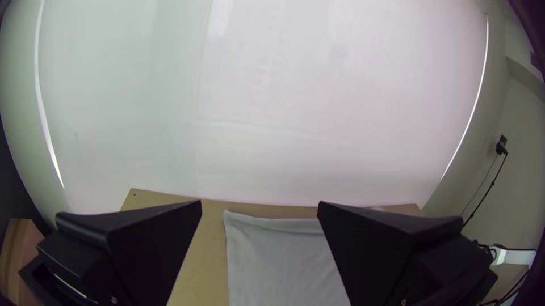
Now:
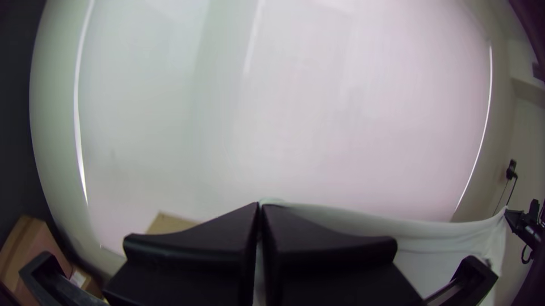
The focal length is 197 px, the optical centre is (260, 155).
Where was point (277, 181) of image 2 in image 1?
[250, 147]
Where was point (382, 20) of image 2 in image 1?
out of view
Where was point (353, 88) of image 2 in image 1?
[337, 45]
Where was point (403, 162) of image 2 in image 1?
[392, 128]
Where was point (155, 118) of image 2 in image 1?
[115, 90]
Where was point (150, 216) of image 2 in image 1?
[124, 195]
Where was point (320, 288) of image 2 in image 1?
on the gripper
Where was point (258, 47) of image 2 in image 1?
[224, 0]
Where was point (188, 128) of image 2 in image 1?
[149, 97]
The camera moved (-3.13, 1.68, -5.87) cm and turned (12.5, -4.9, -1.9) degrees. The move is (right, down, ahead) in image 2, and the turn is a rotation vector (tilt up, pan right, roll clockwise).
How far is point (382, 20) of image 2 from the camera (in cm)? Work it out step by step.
Same point in image 1: out of view, so can't triangulate
Estimated depth ≈ 39.7 cm
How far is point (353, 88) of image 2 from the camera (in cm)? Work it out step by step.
Same point in image 1: (337, 45)
Lens distortion: too large to triangulate
Estimated depth ≈ 47.6 cm
